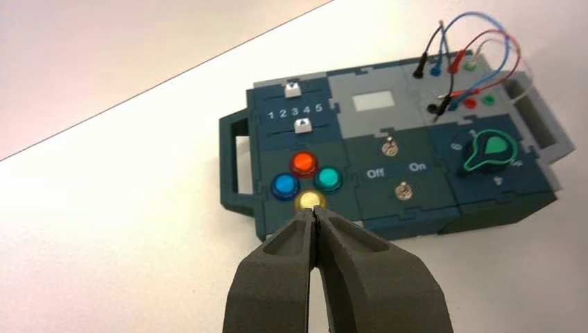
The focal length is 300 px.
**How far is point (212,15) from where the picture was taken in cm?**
From where the picture was taken, point (212,15) is about 51.3cm away.

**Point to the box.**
(389,160)

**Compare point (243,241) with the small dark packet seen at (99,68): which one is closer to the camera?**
I can't answer that: there isn't a small dark packet in the photo.

